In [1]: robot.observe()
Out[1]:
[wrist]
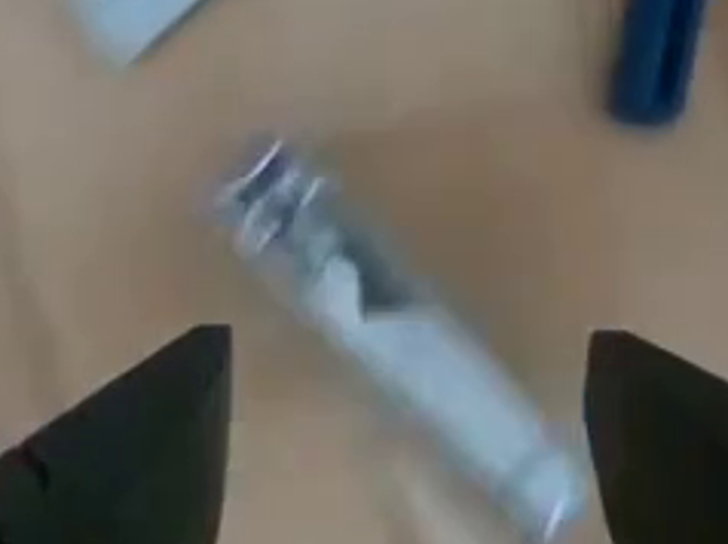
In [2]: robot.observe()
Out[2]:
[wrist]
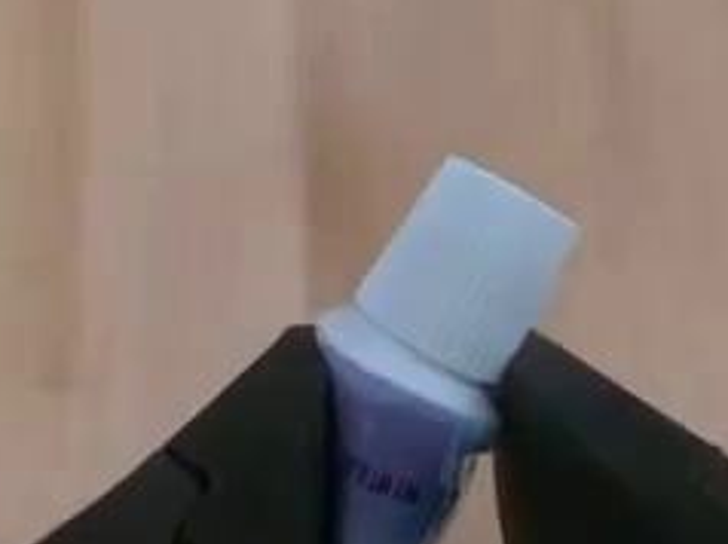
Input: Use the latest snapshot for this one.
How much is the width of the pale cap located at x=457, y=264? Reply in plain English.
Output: About 16 mm.
